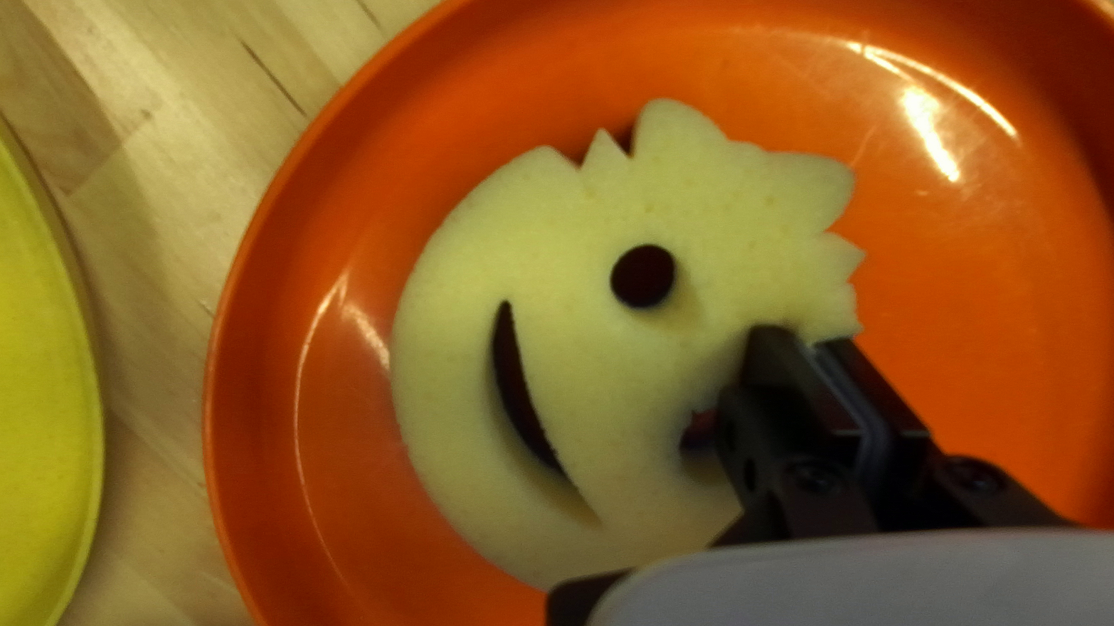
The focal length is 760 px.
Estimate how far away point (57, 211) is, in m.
0.190
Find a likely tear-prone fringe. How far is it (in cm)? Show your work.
Pixel: (790, 187)
Edge pixels: (473, 546), (739, 141)
Span in the image = sqrt((739 - 473)**2 + (546 - 141)**2) = 485 px
Real span ~ 10.3 cm
Depth = focal length * real span / span in the image = 760 * 10.3 / 485 = 16.1 cm
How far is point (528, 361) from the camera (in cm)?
16.1
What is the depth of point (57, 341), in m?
0.199
